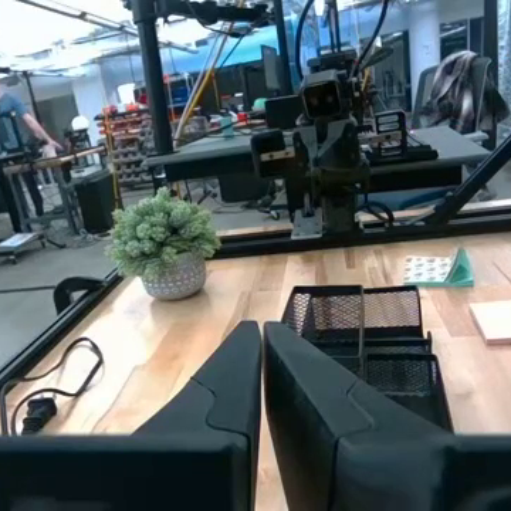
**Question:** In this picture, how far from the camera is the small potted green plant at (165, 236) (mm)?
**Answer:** About 623 millimeters

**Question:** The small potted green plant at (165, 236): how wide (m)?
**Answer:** About 0.139 meters

